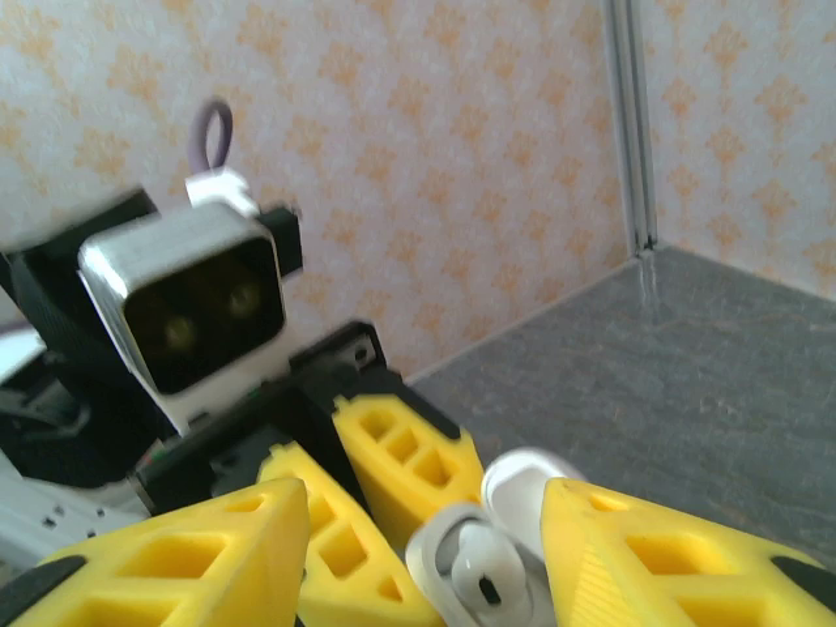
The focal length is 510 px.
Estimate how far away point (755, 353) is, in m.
0.571
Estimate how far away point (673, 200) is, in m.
0.802
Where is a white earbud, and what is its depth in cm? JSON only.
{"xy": [489, 568], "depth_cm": 10.3}
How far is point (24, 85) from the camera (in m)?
0.506
